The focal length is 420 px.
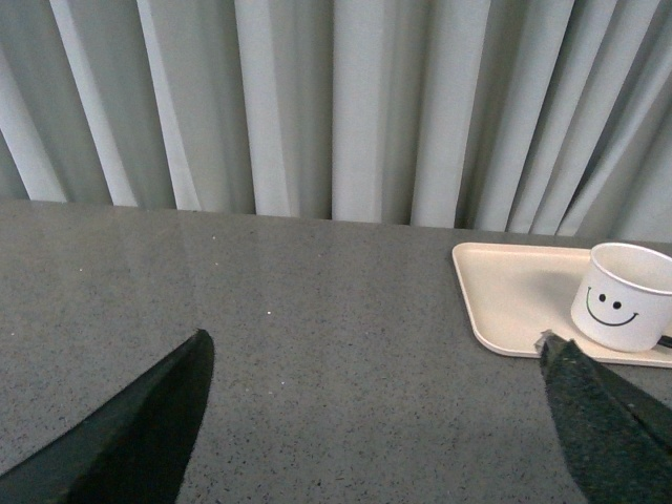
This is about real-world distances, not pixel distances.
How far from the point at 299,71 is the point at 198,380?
1.895 ft

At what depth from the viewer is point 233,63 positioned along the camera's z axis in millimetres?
600

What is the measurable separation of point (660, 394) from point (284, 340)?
0.364 metres

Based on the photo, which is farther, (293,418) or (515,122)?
(515,122)

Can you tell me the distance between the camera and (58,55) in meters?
0.603

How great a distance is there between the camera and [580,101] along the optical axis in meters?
0.542

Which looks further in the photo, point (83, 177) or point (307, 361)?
point (83, 177)

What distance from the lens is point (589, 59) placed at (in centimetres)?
50.3

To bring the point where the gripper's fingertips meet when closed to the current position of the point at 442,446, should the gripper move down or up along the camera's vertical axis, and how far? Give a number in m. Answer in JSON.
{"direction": "down", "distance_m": 0.131}

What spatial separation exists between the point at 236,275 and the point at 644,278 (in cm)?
46.9

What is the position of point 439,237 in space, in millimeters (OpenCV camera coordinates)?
(161, -31, 644)

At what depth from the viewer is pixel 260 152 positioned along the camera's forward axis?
639mm

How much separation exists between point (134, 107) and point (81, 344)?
1.250 ft

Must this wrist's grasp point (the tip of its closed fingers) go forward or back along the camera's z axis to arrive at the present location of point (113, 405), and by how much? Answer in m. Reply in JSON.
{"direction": "back", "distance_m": 0.029}

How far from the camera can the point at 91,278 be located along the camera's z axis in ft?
1.748

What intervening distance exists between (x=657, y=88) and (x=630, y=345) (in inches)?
12.99

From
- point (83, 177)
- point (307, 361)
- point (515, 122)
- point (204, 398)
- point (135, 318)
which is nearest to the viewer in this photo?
point (204, 398)

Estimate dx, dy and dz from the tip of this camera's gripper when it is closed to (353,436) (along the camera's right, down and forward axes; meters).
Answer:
(0.006, 0.125, 0.241)

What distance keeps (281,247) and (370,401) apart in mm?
297

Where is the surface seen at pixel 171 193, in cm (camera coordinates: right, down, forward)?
(-28.1, -11.1, 72.0)

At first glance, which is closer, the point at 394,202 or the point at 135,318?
the point at 135,318

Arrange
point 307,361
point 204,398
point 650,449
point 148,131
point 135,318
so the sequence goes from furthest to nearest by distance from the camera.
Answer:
1. point 148,131
2. point 135,318
3. point 307,361
4. point 204,398
5. point 650,449

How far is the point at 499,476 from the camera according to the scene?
0.316m

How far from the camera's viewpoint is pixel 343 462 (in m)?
0.323

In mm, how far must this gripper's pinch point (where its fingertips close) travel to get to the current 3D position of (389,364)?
324

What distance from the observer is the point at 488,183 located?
0.640m

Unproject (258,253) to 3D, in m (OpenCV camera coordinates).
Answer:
(-0.107, -0.006, 0.593)
